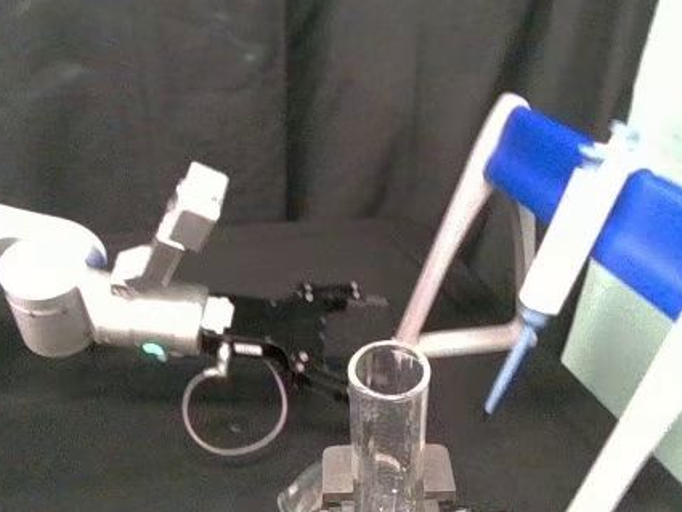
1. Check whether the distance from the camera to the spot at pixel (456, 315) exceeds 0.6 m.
Yes.
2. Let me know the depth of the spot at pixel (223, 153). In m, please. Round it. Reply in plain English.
0.87 m, roughly.
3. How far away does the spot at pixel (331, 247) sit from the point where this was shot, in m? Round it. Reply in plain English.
That's 0.88 m.
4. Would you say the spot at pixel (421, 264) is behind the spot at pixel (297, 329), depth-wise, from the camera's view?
Yes.
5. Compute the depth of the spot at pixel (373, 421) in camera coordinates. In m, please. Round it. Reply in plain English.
0.13 m, roughly.
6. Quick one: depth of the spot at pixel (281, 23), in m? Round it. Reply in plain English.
Roughly 0.81 m from the viewpoint.
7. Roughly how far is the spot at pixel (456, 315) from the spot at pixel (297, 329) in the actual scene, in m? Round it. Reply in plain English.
My estimate is 0.30 m.
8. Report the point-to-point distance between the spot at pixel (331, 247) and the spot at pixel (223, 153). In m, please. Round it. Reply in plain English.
Roughly 0.20 m.
